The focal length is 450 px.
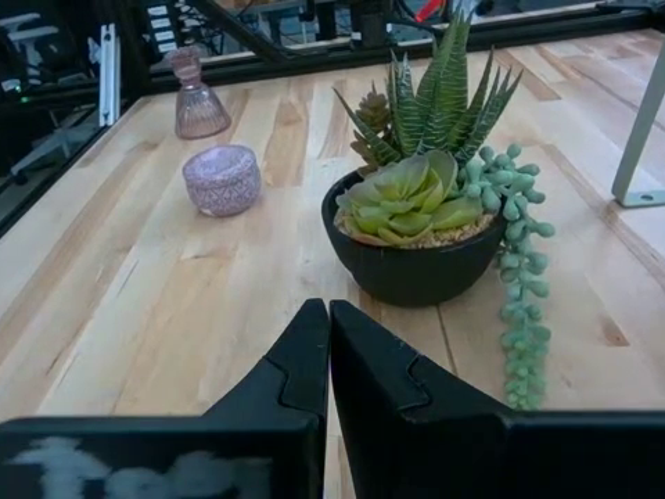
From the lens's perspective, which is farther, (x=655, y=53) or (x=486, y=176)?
(x=655, y=53)

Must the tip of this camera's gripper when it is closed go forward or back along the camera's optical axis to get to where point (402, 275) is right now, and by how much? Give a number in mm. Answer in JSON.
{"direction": "forward", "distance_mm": 123}

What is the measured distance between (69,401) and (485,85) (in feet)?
0.934

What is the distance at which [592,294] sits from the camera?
0.265 meters

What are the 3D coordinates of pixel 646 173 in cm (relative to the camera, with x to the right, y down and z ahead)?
(23.3, -5.6, 35.5)

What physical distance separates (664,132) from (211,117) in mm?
437

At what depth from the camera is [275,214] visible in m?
0.367

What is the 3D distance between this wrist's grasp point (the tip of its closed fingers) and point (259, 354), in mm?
154

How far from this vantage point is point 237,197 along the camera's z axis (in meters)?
0.359

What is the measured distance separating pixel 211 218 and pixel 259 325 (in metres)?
0.136

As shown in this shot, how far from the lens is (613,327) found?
0.246 meters

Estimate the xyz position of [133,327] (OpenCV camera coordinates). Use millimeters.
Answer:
(-127, 50, 276)

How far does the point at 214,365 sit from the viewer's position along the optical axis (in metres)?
0.248

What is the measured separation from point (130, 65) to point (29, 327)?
1.626ft

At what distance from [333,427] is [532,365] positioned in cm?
10.0

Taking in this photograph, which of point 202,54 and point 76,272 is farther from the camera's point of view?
point 202,54

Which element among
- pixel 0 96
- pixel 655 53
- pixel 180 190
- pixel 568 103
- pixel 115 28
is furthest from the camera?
pixel 0 96

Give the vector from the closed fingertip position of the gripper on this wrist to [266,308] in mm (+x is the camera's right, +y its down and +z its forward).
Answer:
(-43, 18, 170)

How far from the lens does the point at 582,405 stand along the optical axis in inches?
8.38

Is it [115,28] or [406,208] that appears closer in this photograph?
[406,208]

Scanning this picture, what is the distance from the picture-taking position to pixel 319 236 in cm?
33.6

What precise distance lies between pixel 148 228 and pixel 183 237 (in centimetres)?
4.0

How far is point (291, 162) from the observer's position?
0.435 m

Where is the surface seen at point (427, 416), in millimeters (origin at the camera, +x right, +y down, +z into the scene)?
(12, 21, 59)

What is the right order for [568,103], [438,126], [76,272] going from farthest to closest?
[568,103], [76,272], [438,126]

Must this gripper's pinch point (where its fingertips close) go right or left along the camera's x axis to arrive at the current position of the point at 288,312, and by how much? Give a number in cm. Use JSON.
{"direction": "left", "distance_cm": 2.8}

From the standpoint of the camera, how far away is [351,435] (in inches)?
3.38
